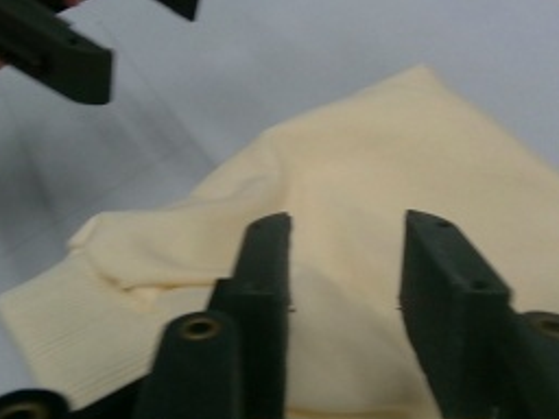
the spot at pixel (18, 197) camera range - 0.30 m.
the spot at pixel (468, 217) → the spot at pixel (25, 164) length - 0.28 m.
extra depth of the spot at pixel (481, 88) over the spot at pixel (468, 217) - 0.07 m.
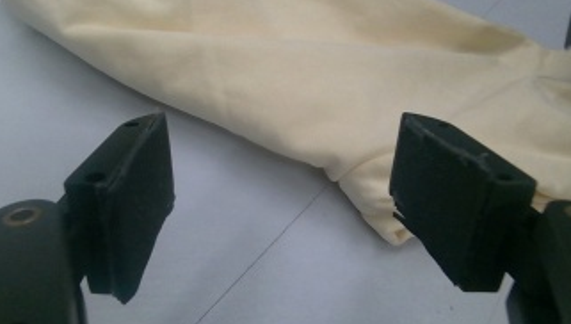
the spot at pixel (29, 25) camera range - 0.21 m.
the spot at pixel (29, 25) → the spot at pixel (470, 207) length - 0.24 m.
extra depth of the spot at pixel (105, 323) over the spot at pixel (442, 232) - 0.04 m.
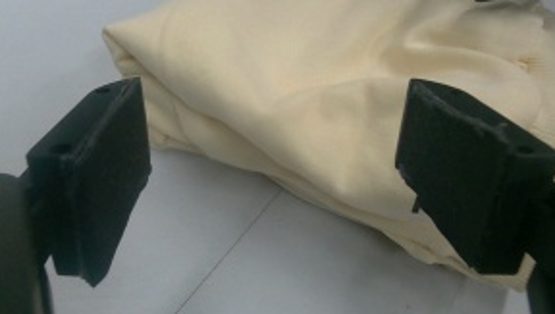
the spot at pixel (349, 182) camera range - 0.15 m.
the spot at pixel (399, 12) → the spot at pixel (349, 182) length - 0.10 m.
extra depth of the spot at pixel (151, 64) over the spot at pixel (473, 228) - 0.08 m.
